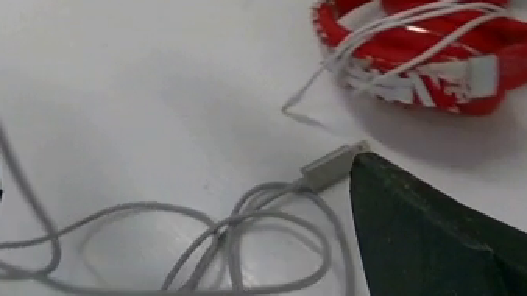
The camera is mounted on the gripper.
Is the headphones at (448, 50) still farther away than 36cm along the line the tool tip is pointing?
No

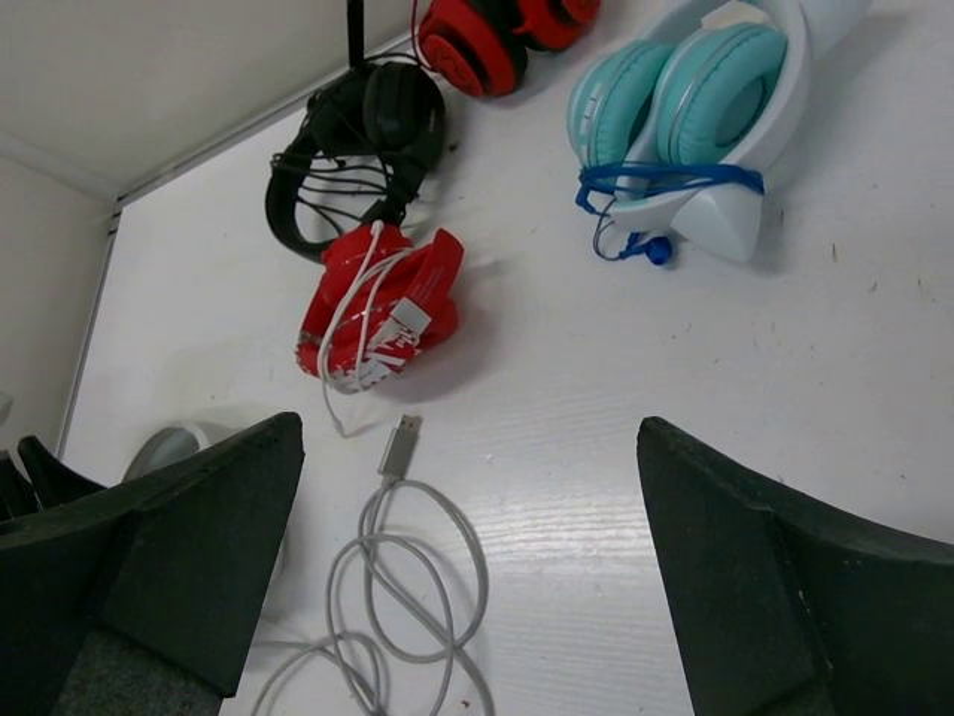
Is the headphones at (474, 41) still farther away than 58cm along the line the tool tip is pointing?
No

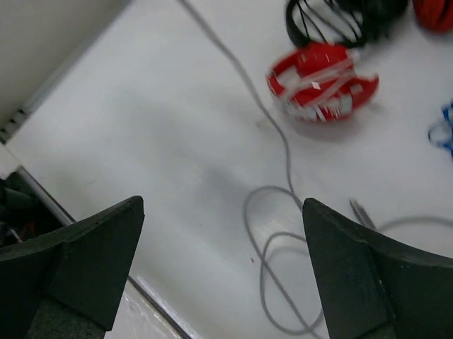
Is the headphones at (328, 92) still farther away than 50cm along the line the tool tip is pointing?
No

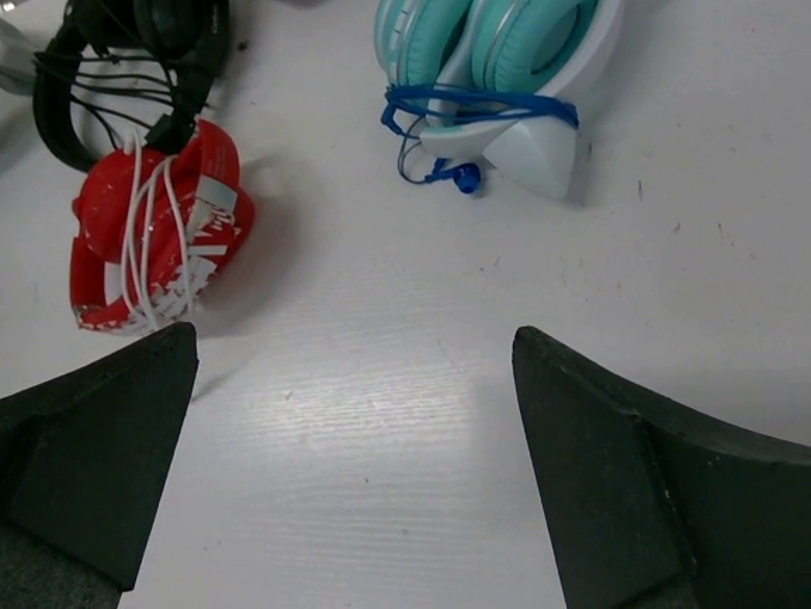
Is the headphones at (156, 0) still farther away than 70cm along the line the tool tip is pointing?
No

